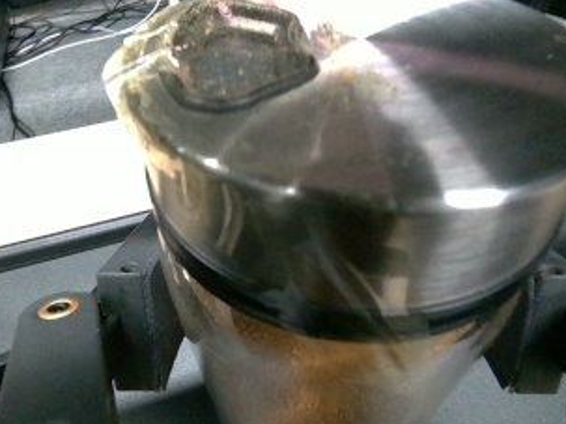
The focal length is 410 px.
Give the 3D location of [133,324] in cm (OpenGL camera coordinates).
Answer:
(-2.8, -2.1, -7.5)

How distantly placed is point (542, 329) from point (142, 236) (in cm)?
8.0

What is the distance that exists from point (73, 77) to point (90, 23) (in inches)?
16.76

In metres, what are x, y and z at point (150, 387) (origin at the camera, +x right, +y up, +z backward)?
(-0.026, -0.034, -0.079)

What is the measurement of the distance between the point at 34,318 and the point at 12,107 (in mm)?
1831

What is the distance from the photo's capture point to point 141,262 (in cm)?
7.7

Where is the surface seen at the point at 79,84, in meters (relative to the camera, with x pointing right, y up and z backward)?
(-0.835, 0.521, -1.654)

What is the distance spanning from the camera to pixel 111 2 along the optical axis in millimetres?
2037

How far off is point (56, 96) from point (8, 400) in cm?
183.7

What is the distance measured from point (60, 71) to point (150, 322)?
6.513ft

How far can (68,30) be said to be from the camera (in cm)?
191.2

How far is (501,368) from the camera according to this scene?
0.265 ft

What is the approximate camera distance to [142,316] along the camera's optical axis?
0.075m

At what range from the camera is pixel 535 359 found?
0.076 m

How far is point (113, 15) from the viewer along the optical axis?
1971 mm

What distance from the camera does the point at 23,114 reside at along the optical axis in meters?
1.522

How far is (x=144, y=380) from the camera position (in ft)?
0.257
